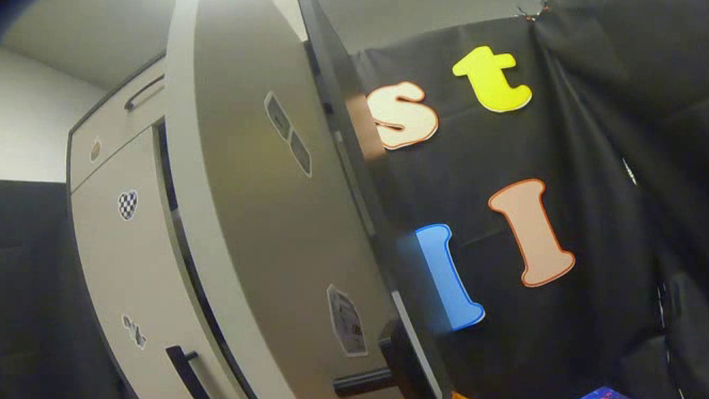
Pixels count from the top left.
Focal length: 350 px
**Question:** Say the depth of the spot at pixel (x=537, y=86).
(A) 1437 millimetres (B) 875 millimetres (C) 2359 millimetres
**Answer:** (B)

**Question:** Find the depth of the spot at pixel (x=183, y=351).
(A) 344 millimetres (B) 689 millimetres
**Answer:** (A)

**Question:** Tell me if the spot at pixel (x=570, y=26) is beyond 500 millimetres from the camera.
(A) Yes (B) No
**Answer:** (A)

